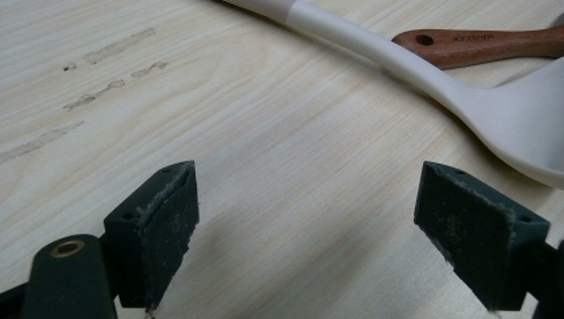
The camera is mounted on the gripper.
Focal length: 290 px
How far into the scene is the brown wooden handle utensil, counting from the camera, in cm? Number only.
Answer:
15.4
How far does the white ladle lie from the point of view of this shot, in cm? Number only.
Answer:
14.9
